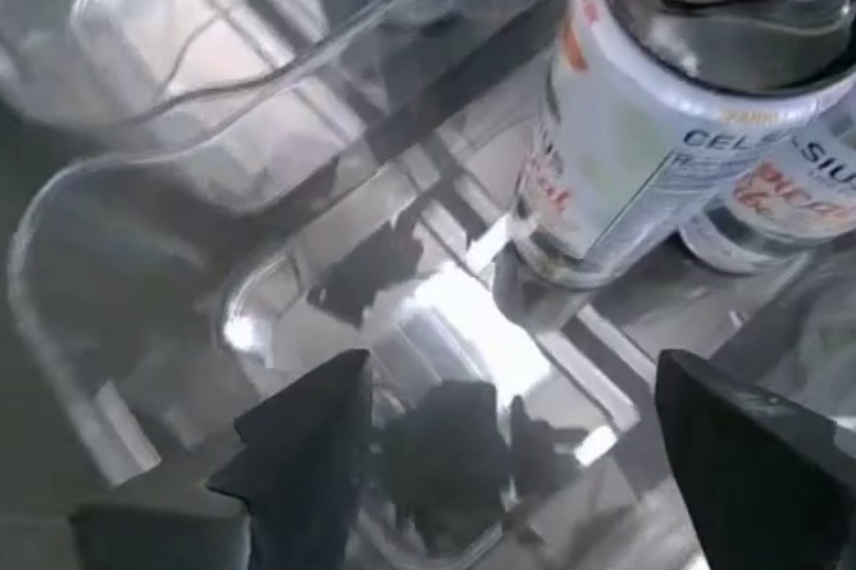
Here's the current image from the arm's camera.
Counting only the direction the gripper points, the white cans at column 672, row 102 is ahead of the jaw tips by 1.6 centimeters.
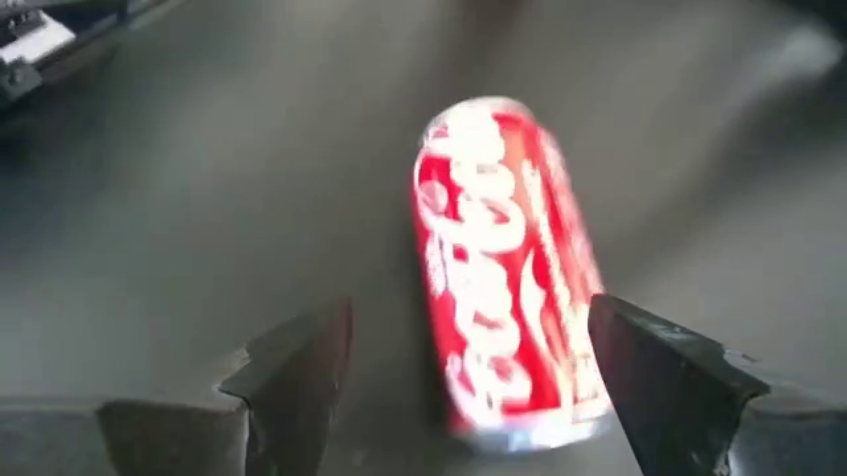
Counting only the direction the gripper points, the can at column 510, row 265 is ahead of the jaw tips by 3.8 centimeters.
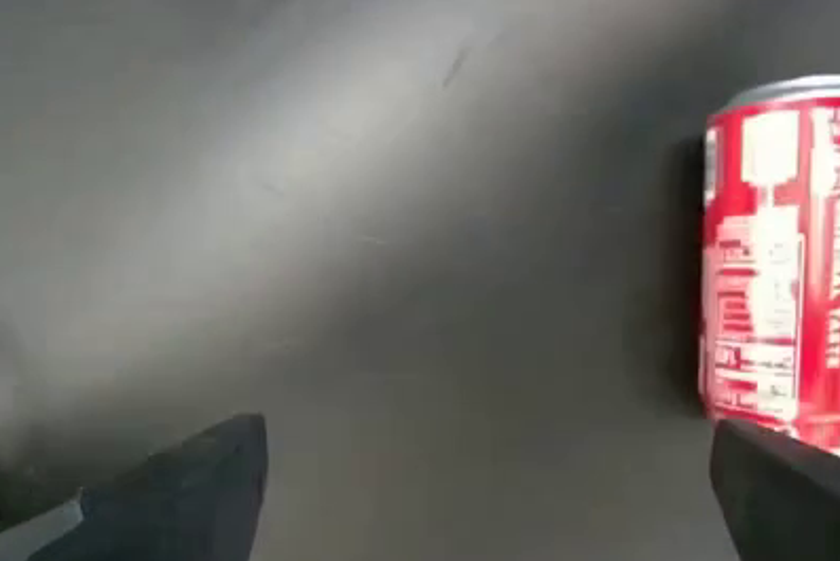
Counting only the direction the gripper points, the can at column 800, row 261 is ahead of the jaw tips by 12.1 centimeters.
